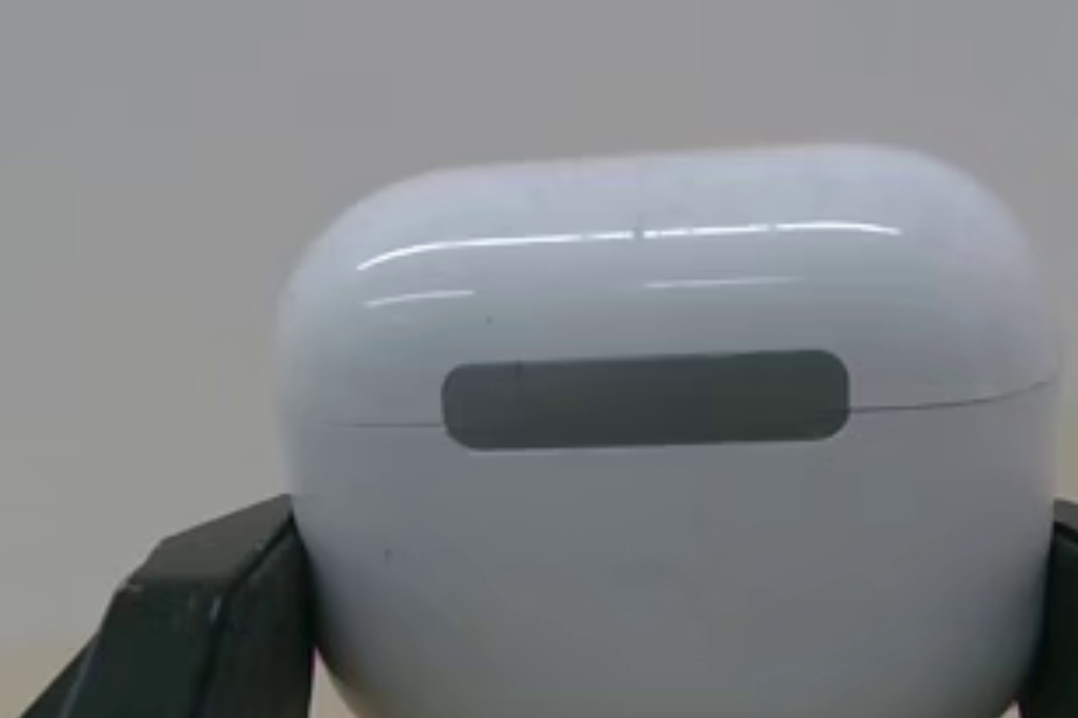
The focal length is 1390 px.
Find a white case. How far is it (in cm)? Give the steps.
Location: (670, 446)
Edges: (292, 464), (1051, 464)
Apparent span = 1051 - 292 = 759 px
Physical span ~ 4.7 cm
Distance from the camera = focal length * physical span / apparent span = 1390 * 4.7 / 759 = 8.6 cm
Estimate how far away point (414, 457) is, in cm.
8.5
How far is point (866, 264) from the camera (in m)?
0.080
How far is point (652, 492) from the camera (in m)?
0.084
